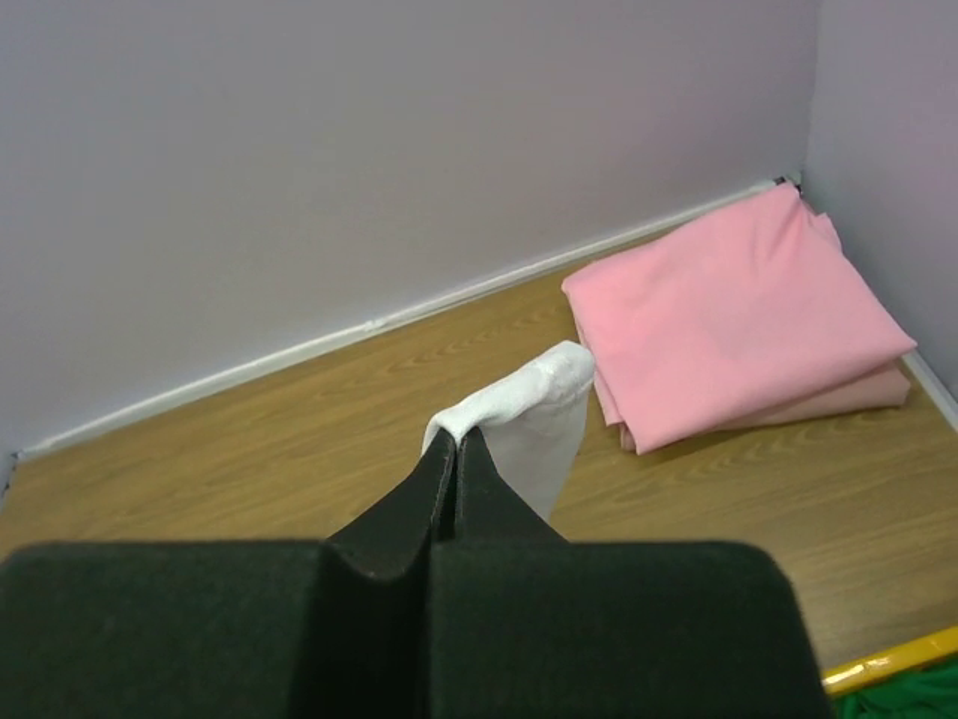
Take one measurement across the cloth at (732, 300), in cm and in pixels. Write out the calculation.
True size ≈ 21.4 cm
Edges: (706, 217), (772, 422)
Size in the image = √((772 − 706)² + (422 − 217)²) = 215 px
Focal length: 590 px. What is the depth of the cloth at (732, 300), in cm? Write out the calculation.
Distance from the camera = focal length × true size ÷ size in the image = 590 × 21.4 ÷ 215 = 58.7 cm
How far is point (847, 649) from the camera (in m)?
0.422
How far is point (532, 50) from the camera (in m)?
0.532
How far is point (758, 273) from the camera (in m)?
0.557
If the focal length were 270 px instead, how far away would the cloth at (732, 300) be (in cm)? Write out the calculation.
Distance from the camera = focal length × true size ÷ size in the image = 270 × 21.4 ÷ 215 = 26.9 cm
